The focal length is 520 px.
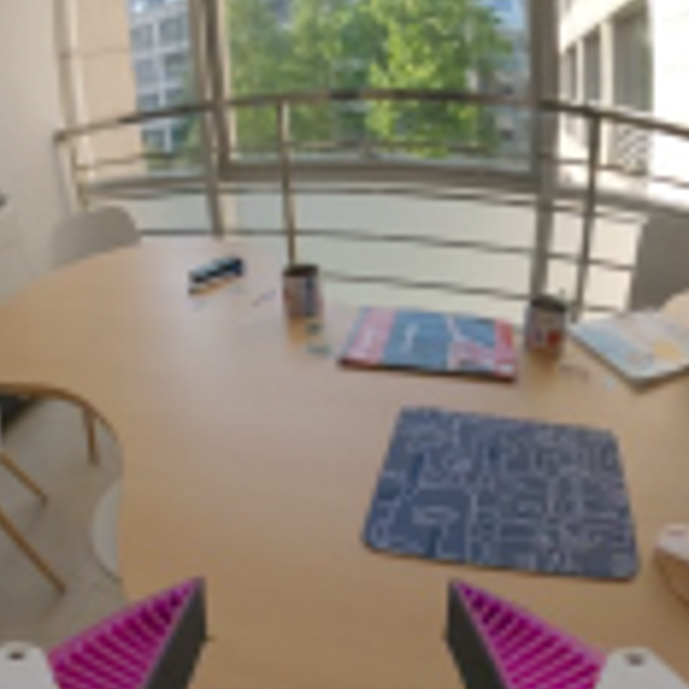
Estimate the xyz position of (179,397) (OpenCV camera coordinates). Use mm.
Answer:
(-253, 78, 764)

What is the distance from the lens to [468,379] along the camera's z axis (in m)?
0.77

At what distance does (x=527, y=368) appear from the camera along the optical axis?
2.614ft

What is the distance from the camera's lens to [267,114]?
2.27 m

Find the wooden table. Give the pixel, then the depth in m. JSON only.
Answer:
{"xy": [226, 479], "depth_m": 0.600}

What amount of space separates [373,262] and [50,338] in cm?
167.1

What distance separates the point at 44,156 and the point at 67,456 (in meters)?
1.75

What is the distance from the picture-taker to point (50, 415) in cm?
207.4

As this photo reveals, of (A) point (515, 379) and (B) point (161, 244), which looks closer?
(A) point (515, 379)

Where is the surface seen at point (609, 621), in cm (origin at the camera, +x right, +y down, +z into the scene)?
(26.0, 25.7, 39.4)

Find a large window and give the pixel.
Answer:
(362, 50)

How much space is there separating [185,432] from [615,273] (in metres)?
2.03

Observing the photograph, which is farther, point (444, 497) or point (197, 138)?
point (197, 138)

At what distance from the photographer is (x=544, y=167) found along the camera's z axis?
1951 millimetres

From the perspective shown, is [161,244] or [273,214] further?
[273,214]

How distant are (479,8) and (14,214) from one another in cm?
213.8

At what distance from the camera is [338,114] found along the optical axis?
84.32 inches

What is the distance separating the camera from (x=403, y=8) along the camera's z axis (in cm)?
184.9

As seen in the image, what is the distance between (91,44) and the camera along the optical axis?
8.887 feet
